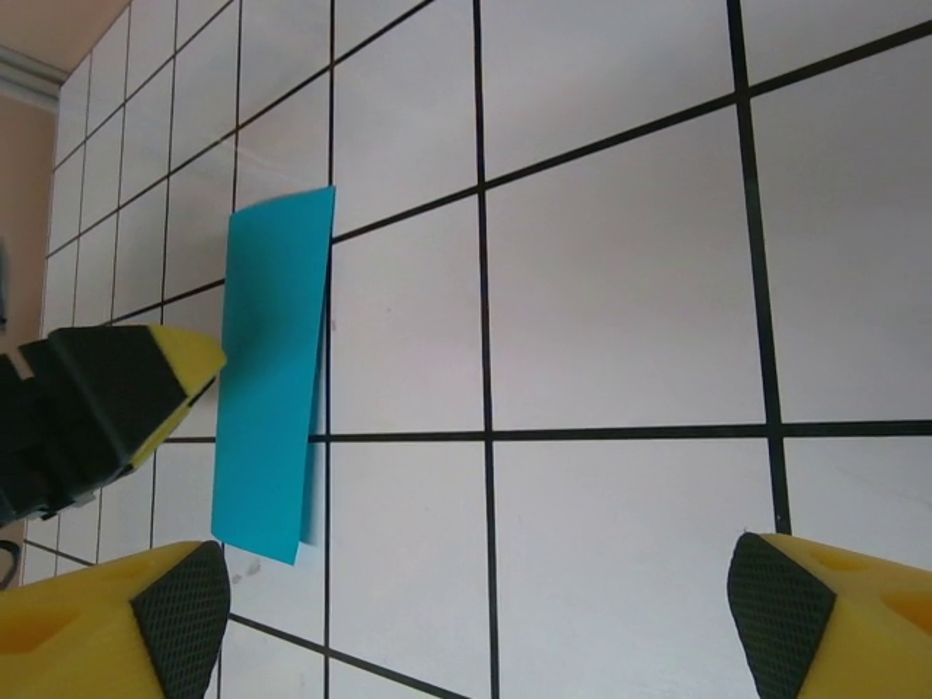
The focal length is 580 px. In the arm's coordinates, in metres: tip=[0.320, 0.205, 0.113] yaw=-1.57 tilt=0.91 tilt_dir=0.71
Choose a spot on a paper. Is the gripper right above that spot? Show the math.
Paper: pixel (270, 382)
Going straight down, the gripper lands at: (698, 515)
Offset right in the image ~ -0.226 m
Offset up in the image ~ 0.062 m
Image right, in the arm's axes = (cos(yaw), sin(yaw)) = (cos(-1.57), sin(-1.57)) = (0.001, -1.000)
Image up, in the arm's axes = (-sin(yaw), cos(yaw)) = (1.000, 0.001)
Move = offset right * image right + offset up * image up = -0.226 * (0.001, -1.000) + 0.062 * (1.000, 0.001) = (0.062, 0.226) m
Goal = tip + move = (0.320, 0.205) + (0.062, 0.226) = (0.382, 0.431) m
Distance to move = sqrt(0.062**2 + 0.226**2) = 0.234 m
Lined up (within 0.02 m)? 0.234 >= 0.02, so no
